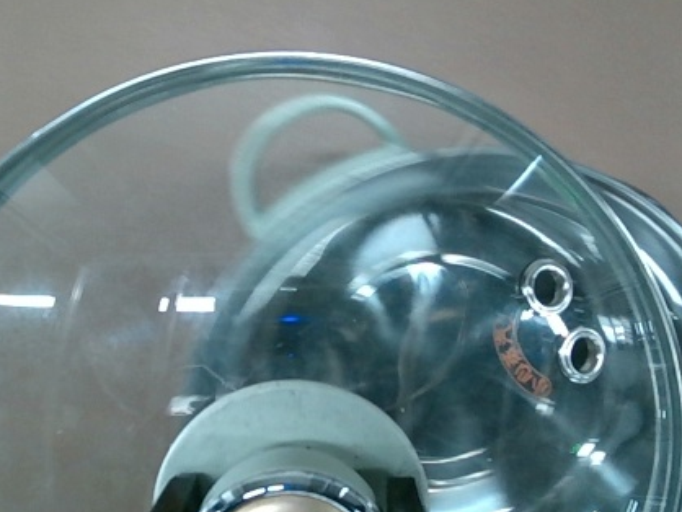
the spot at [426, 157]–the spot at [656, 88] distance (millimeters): 226
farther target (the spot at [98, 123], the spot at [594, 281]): spot at [594, 281]
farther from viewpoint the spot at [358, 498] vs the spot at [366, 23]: spot at [366, 23]
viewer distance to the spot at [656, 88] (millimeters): 376
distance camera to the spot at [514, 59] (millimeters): 371
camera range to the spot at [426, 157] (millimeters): 224
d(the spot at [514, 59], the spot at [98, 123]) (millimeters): 264
